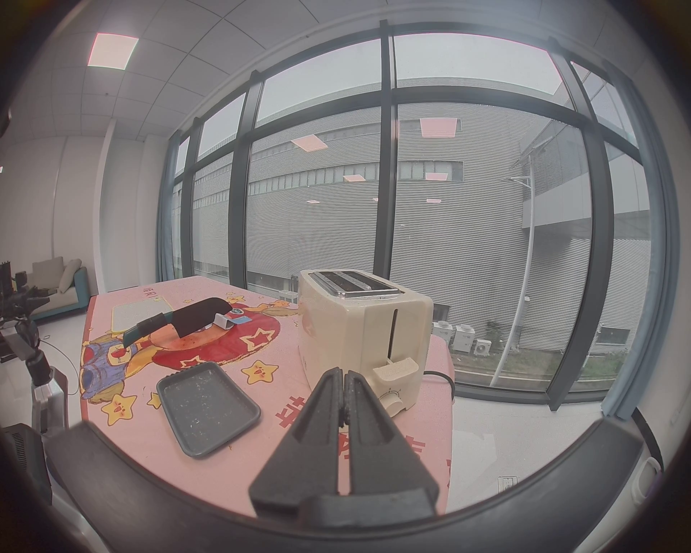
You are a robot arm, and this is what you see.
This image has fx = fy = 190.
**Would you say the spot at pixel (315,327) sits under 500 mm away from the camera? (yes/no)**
Yes.

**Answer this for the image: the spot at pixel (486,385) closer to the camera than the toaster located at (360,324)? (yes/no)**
No.

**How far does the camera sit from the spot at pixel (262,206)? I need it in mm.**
The spot at pixel (262,206) sits about 1629 mm away.

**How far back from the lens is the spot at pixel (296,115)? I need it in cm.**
Roughly 124.8 cm from the viewpoint.

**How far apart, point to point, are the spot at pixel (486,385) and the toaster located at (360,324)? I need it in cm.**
Roughly 153.2 cm.

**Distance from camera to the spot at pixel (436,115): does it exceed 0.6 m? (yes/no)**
Yes.

